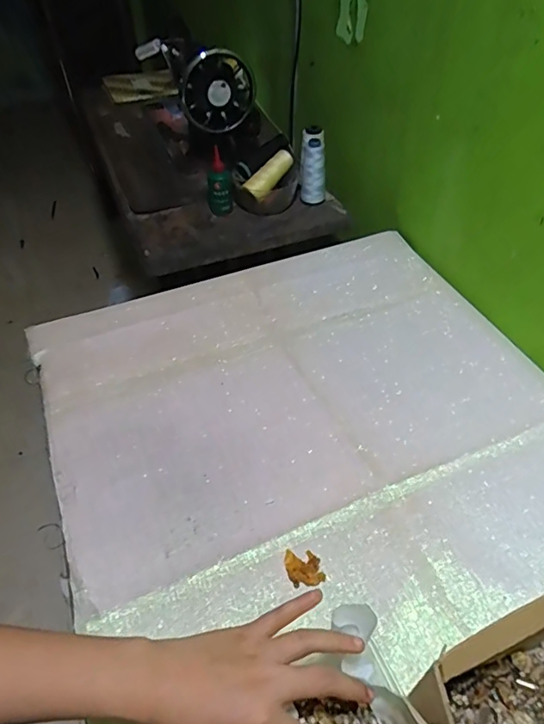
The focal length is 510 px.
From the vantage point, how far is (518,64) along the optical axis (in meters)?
0.55

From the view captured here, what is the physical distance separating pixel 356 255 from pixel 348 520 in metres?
0.44

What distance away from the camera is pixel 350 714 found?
0.38 metres

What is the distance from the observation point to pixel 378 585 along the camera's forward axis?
1.582ft

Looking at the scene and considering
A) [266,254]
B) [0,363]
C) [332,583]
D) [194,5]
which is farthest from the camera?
[0,363]

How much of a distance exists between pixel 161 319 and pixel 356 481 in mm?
368

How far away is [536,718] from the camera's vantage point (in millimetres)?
397

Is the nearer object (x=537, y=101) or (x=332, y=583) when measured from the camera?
(x=332, y=583)

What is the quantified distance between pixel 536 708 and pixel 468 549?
0.14 metres

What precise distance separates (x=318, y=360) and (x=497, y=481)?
0.26m

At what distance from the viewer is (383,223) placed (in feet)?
2.84

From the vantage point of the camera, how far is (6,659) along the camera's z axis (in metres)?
0.31

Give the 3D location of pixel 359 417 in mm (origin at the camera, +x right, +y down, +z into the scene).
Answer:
(106, 67, 615)

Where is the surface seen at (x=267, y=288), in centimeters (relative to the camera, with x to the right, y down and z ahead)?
(-0.7, -11.2, 76.8)

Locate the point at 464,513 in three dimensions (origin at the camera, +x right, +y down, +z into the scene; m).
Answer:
(0.200, 0.158, 0.528)

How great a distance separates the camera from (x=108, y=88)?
1256 mm

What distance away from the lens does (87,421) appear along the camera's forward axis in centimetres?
62.9

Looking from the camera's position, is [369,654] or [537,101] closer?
[369,654]

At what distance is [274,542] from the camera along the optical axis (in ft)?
1.68

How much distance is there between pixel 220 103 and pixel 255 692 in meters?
0.87

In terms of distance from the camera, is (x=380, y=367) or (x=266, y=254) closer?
(x=380, y=367)

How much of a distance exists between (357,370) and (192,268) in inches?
13.97

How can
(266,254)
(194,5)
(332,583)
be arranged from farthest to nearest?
(194,5), (266,254), (332,583)
